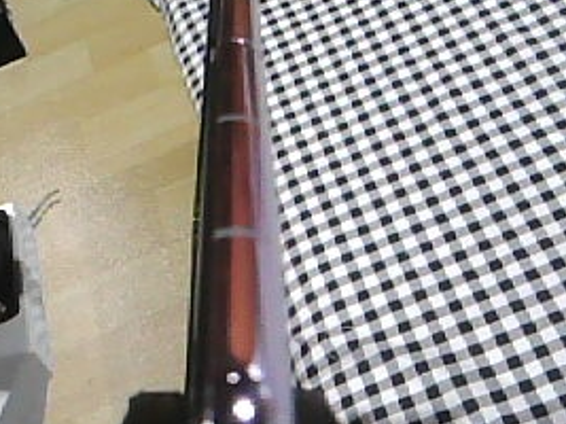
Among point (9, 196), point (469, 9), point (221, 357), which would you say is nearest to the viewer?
point (221, 357)

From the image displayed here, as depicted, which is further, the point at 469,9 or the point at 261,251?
the point at 469,9

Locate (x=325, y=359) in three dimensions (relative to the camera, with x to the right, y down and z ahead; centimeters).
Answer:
(3.2, 11.3, 80.3)

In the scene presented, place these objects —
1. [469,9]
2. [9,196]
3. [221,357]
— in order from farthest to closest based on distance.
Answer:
1. [9,196]
2. [469,9]
3. [221,357]

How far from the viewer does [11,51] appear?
0.373m

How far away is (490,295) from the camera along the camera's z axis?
780 mm

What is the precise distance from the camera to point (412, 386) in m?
0.761

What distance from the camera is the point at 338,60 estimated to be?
39.35 inches

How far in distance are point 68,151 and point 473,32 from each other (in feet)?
3.444

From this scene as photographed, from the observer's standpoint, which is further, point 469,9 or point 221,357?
point 469,9

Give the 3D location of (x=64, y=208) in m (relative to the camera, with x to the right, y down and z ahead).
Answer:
(-0.369, -0.005, 1.757)

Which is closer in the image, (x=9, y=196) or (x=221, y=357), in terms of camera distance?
(x=221, y=357)

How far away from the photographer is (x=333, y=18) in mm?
1045

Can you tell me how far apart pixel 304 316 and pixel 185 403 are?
0.705 meters

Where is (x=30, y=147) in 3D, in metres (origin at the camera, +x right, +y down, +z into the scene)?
(-0.462, -0.118, 1.901)

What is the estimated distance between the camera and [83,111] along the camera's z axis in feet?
6.298

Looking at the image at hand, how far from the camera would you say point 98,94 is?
1937mm

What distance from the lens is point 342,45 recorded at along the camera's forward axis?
3.322 ft

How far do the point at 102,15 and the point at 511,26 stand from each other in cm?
130.6

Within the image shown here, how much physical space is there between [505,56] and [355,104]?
0.451 ft

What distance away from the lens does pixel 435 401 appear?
0.743 m

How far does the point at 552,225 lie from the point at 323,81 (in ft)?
0.905

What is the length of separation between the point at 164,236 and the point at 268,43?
2.151 ft
